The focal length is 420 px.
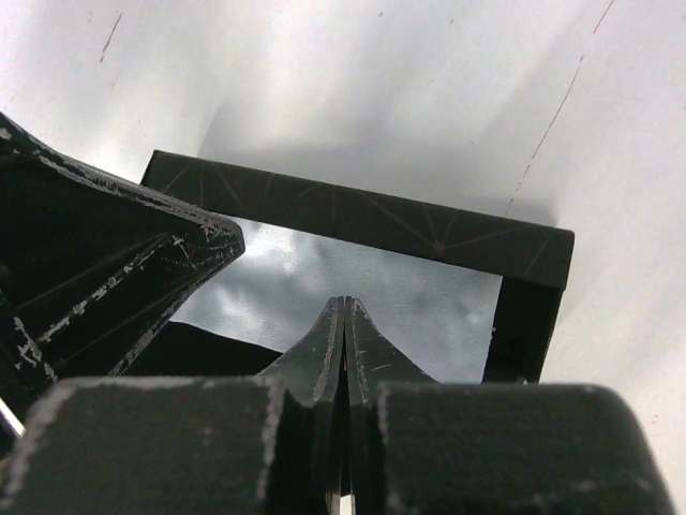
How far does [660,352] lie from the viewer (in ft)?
0.466

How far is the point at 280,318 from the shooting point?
7.35 inches

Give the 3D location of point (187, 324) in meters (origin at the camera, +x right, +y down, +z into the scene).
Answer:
(-0.076, 0.030, 0.197)

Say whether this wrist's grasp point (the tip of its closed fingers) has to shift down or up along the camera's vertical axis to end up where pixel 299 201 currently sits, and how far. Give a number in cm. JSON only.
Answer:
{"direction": "up", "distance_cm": 3.8}

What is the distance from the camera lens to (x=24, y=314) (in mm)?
94

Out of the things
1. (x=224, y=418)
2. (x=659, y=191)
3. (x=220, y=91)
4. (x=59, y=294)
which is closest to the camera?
(x=224, y=418)

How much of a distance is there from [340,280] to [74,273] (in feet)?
0.320

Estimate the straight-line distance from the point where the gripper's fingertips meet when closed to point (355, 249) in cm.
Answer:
3.2

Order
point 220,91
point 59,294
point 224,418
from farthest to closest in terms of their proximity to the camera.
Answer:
point 220,91 > point 59,294 > point 224,418

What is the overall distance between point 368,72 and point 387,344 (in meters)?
0.118

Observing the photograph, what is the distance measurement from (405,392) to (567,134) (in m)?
0.146

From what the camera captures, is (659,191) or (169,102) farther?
(169,102)

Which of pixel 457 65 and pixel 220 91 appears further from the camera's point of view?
pixel 220 91

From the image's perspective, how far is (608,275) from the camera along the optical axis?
146 millimetres

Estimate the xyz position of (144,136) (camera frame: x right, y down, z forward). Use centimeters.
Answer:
(-10.1, -6.1, 20.6)

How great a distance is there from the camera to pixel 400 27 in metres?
0.164

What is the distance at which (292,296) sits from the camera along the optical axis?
0.605 ft

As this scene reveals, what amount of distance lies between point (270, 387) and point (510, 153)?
0.474ft

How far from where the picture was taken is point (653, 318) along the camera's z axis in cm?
14.2

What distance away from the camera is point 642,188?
14.1 centimetres

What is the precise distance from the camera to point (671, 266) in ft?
0.459

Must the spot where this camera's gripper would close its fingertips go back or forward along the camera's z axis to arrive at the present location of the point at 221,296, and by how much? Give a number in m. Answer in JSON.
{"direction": "forward", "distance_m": 0.045}

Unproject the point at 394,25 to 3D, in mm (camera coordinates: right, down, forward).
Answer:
(19, -93, 164)

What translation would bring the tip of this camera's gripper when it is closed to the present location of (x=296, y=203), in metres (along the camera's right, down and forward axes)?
(-0.018, -0.037, 0.003)

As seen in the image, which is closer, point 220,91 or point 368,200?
point 368,200

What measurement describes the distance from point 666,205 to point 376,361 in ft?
0.392

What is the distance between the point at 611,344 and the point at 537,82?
9.7cm
